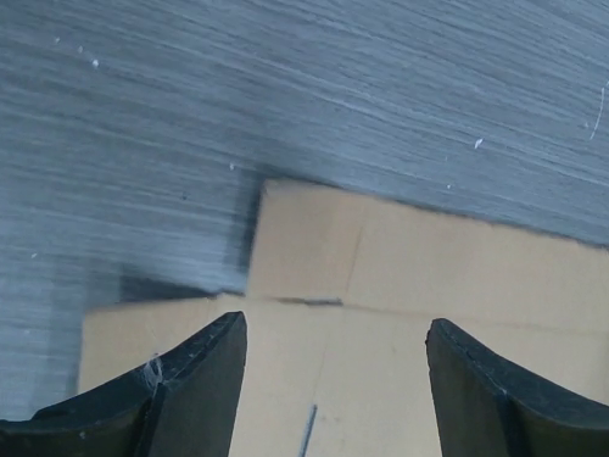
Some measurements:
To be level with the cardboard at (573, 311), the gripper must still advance 9.6cm.
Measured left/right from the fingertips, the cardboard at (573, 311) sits 15.8cm to the right.
